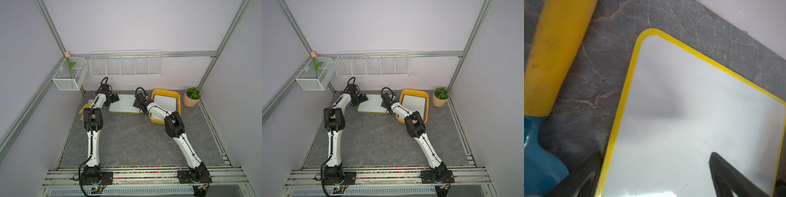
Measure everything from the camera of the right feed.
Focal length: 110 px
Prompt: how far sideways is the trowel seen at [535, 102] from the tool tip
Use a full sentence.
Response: The lateral offset of the trowel seen at [535, 102] from the gripper fingertips is 7.5 centimeters left.

